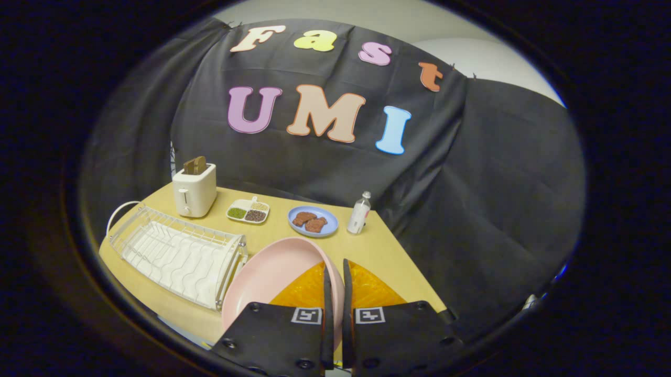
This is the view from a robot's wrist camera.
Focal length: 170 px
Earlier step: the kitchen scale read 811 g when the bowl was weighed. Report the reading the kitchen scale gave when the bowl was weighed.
The kitchen scale read 811 g.

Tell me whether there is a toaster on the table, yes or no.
Yes, there is.

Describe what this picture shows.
A fisheye view from above a gripper shows a light wooden table with a white toaster, a white rack, a pink basin, a divided dish of food, a blue plate of brown food and a small bottle, in front of a black cloth with colorful letters reading "Fast UMI".

the depth at the surface at (378,200)?
around 983 mm

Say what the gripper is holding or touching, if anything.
The gripper does not appear to be holding anything, though its fingers are in front of a pink basin.

How far back from the lens is the desk at (388,251)?
around 601 mm

How far back from the lens is the surface at (301,234)?
around 591 mm

